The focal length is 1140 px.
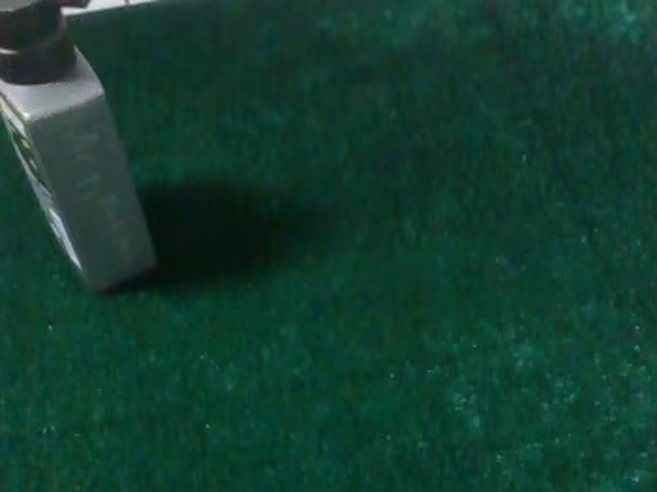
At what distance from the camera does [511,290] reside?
49.3 centimetres

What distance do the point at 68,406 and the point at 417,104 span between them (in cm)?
23.5

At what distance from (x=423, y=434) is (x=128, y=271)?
0.522 feet

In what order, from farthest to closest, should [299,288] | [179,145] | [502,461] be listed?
[179,145]
[299,288]
[502,461]

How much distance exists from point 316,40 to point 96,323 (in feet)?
0.710

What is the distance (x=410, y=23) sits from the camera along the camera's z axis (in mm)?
635

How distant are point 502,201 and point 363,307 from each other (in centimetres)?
8.9

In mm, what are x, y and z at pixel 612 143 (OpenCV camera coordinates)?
(138, -49, 553)

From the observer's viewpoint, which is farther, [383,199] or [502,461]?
[383,199]

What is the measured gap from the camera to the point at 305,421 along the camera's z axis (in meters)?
0.454

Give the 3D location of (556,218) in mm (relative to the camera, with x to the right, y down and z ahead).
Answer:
(104, -13, 521)

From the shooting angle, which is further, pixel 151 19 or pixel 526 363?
pixel 151 19

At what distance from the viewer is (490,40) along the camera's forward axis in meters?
0.619

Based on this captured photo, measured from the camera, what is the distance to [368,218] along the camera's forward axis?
0.531m

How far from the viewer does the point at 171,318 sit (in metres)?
0.500

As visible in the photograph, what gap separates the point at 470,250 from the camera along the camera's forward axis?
1.677 ft

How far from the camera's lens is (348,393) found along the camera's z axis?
0.461 meters

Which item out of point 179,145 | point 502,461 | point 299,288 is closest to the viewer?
point 502,461

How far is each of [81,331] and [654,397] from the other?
0.243 metres

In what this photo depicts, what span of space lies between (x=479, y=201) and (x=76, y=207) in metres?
0.182

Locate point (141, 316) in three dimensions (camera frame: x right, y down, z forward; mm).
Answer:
(-81, 31, 502)

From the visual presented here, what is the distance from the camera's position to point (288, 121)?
585 millimetres
